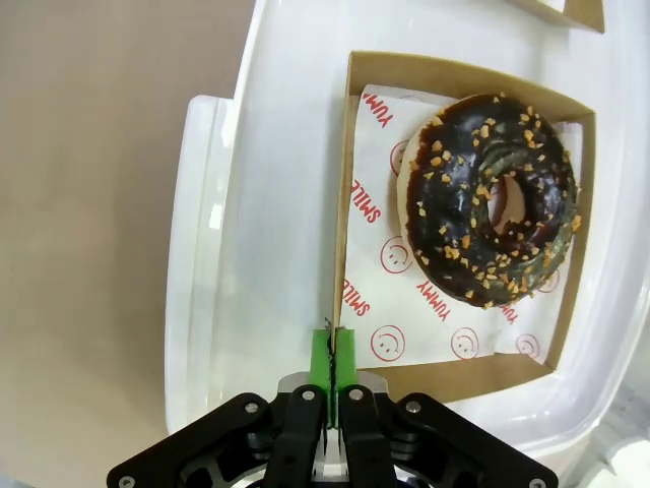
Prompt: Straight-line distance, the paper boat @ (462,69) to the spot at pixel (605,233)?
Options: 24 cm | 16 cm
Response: 16 cm

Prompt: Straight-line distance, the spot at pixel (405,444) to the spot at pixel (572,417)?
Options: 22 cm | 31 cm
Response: 22 cm

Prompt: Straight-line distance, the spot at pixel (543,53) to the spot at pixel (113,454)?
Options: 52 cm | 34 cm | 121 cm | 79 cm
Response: 34 cm

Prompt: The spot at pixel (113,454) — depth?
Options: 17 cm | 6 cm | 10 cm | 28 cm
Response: 17 cm

